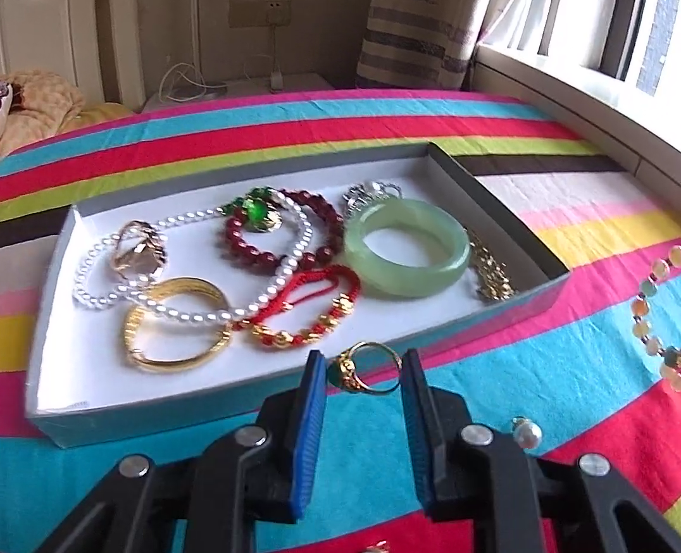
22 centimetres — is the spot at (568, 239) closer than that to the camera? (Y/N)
N
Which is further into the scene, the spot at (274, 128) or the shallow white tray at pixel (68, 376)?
the spot at (274, 128)
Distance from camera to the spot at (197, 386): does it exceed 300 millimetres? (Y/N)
N
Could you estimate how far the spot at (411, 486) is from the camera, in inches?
about 5.9 inches
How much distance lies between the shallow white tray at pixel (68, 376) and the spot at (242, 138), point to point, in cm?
about 29.2 centimetres
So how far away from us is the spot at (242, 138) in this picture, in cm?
about 38.0 centimetres
